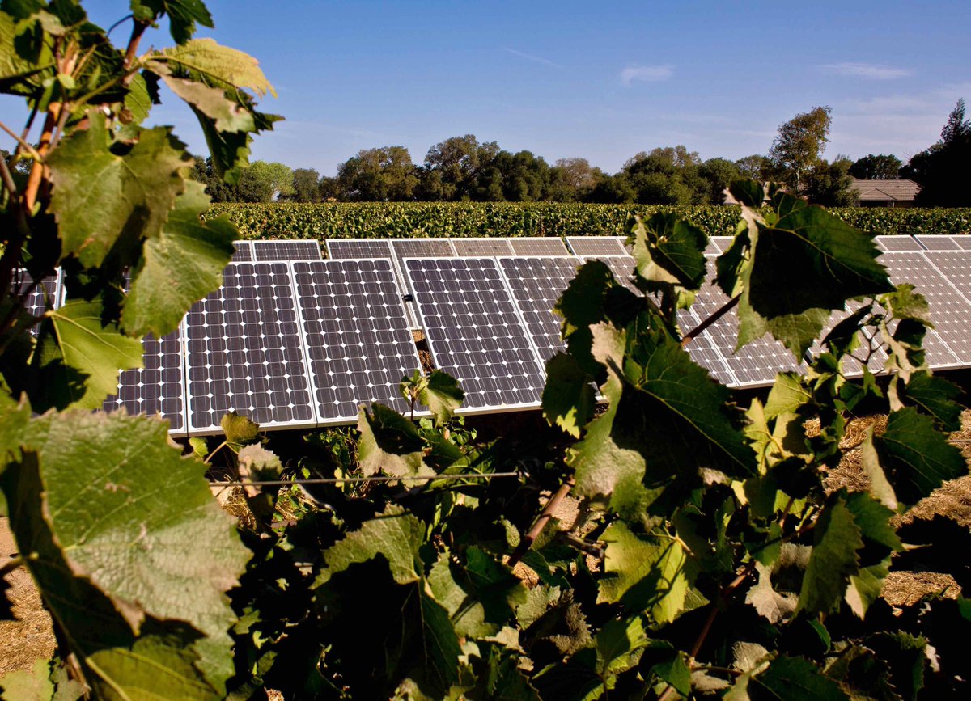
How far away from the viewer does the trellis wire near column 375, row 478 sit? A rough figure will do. 4 ft from the camera.
